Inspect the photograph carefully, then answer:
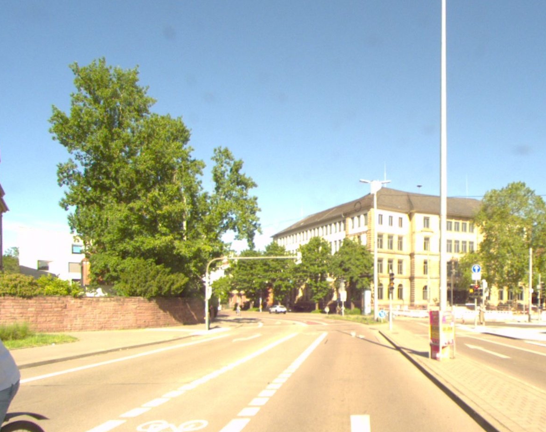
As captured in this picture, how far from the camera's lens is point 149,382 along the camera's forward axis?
33.2 ft

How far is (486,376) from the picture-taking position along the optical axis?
773cm

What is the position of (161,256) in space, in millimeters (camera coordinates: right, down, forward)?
(-8110, 3161, 33965)

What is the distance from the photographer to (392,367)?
10.4m

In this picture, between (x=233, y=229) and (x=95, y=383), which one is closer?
(x=95, y=383)

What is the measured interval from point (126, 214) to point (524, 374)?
96.1 feet

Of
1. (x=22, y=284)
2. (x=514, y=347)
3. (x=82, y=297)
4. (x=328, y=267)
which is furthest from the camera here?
(x=328, y=267)

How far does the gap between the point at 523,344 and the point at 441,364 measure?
30.6 feet

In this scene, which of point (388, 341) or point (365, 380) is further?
point (388, 341)

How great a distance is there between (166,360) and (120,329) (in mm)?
17373

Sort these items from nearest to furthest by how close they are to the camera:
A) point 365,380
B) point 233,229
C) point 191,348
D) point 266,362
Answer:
1. point 365,380
2. point 266,362
3. point 191,348
4. point 233,229

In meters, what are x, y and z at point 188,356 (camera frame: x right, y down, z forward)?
(-3.02, 5.04, 15.41)

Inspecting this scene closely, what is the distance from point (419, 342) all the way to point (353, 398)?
989cm

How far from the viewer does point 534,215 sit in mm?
59358

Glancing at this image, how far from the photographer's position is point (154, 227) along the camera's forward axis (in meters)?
35.3

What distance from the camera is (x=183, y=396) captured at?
8223 millimetres

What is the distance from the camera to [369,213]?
7686 centimetres

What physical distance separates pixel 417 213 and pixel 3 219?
65.2 metres

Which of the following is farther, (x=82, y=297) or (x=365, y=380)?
(x=82, y=297)

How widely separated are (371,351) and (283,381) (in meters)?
6.34

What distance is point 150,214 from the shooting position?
34.6 meters

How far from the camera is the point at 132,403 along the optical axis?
7932 mm

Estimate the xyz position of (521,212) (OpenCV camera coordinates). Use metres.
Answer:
(38.33, -1.20, 61.44)
